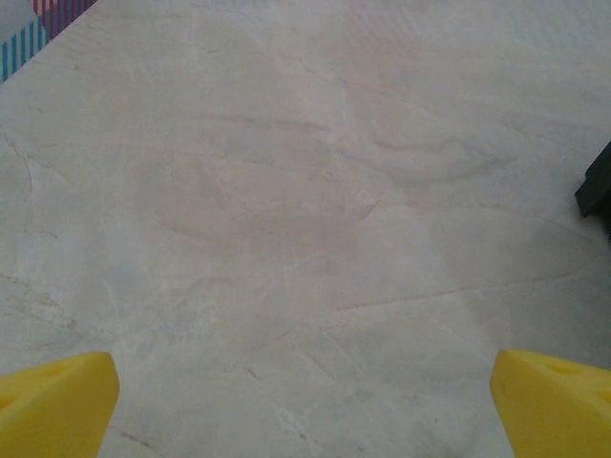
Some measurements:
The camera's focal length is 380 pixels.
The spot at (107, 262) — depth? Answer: 166 mm
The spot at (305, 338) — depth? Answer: 143 mm
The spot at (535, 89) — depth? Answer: 230 mm
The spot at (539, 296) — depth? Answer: 150 mm
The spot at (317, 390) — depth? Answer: 132 mm
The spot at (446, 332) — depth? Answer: 143 mm
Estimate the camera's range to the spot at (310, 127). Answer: 215 mm
